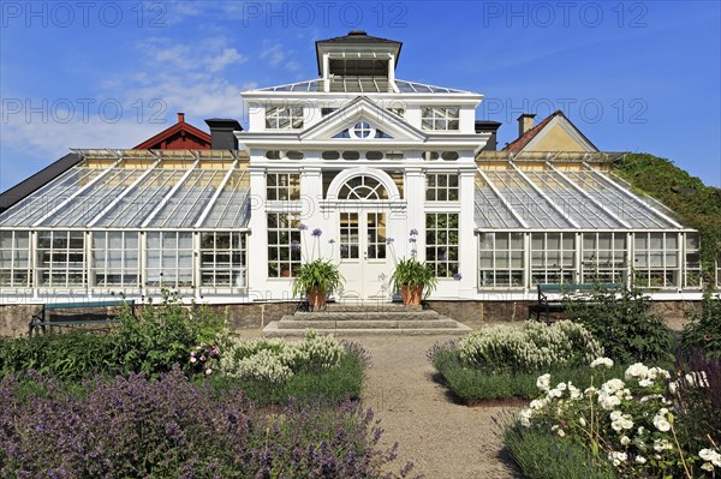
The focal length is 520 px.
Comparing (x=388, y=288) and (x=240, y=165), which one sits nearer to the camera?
(x=388, y=288)

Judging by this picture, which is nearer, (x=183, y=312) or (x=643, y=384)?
(x=643, y=384)

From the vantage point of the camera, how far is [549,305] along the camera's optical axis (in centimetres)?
1280

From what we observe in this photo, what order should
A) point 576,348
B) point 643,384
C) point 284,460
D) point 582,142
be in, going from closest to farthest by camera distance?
point 284,460
point 643,384
point 576,348
point 582,142

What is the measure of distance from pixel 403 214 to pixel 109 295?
295 inches

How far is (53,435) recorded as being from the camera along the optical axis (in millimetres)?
3555

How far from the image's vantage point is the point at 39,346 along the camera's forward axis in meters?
6.63

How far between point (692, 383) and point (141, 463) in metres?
4.17

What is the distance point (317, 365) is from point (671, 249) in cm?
1119

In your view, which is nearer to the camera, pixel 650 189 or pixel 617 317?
pixel 617 317

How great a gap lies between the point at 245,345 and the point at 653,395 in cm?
511

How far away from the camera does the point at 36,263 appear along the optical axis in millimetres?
12844

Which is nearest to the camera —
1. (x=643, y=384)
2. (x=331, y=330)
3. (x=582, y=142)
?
(x=643, y=384)

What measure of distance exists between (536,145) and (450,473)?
21.6m

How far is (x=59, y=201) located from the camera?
14289mm

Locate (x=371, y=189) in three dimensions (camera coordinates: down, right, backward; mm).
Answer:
(-1279, 289, -13242)

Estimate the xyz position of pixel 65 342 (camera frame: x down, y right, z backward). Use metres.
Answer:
(1.32, -3.76, -6.66)

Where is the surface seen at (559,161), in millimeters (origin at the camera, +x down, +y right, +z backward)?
(-2673, 6807, -17891)

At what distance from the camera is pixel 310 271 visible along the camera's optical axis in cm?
1218

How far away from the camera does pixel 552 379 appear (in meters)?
6.36

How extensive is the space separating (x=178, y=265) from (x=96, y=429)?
1008 cm

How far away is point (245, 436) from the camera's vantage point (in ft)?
12.0

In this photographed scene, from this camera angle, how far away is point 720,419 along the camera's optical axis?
376 cm
